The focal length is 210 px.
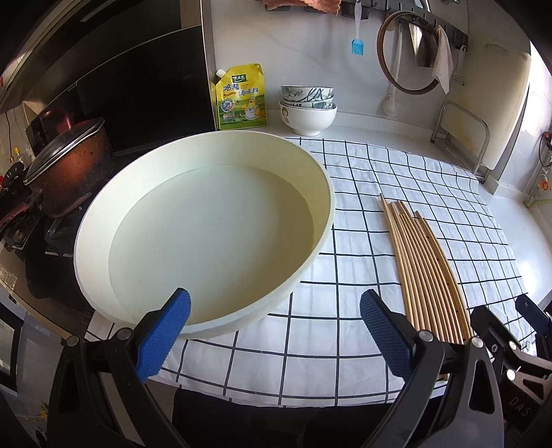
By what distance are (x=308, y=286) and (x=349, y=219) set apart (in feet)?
0.381

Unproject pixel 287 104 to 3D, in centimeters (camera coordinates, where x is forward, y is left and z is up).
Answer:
(39.7, -2.7, 27.4)

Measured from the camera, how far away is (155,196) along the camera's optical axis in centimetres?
27.7

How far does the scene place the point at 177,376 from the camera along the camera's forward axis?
0.142 m

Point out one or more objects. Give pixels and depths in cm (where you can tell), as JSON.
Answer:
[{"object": "dark lidded pot", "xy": [65, 165]}, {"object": "yellow seasoning pouch", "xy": [243, 98], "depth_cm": 45.3}, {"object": "wide cream basin", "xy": [324, 221]}]

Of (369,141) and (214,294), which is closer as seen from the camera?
(214,294)

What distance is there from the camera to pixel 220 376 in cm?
14.7

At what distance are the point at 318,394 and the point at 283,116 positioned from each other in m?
0.485

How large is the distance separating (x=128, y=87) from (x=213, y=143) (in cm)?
35.6

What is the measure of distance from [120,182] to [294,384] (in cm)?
32.0

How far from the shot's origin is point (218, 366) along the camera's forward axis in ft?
0.502

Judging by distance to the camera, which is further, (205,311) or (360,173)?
(360,173)

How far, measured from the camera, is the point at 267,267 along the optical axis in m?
0.200

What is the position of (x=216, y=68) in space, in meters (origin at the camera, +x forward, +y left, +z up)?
(0.404, 0.151, 0.413)

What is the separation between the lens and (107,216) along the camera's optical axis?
0.215 m

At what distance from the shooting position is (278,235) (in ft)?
0.746

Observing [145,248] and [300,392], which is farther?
[145,248]

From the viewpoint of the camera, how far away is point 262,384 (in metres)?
0.143
